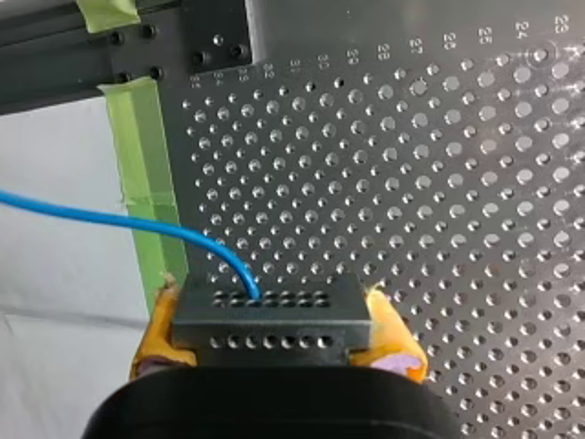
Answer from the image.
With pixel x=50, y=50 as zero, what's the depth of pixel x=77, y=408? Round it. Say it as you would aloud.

Eleven centimetres

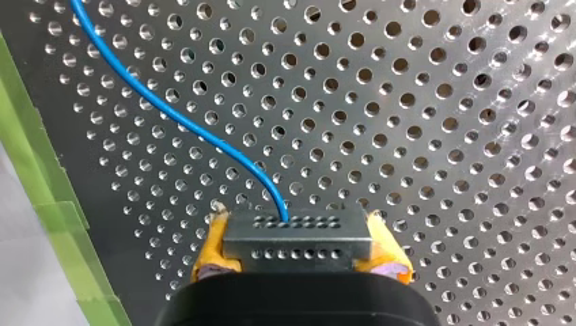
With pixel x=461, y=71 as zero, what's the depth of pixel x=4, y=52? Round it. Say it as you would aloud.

Five centimetres

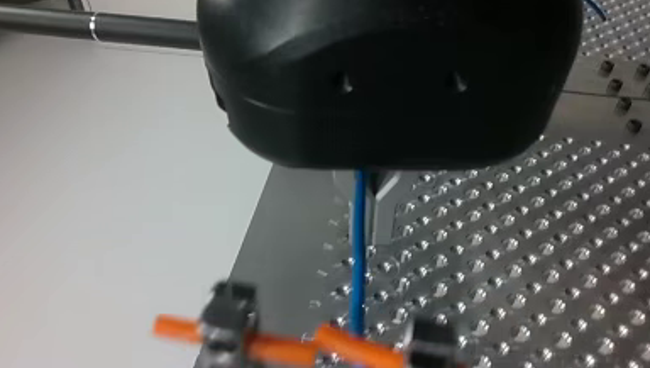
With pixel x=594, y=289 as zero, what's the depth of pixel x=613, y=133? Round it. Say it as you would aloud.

Eleven centimetres

